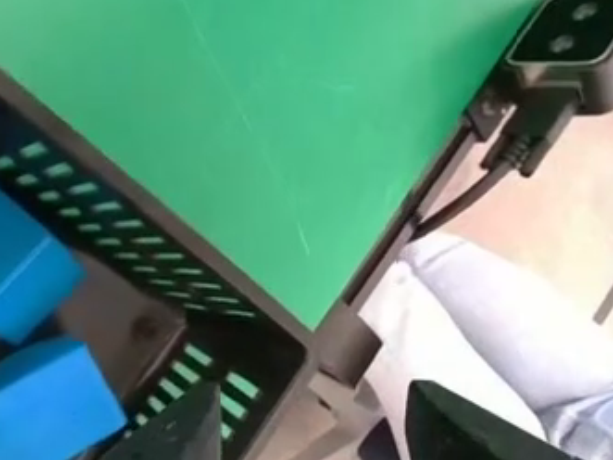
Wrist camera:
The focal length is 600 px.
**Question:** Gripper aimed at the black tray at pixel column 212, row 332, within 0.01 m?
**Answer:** no

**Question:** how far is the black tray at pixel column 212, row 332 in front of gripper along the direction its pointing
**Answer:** 0.080 m

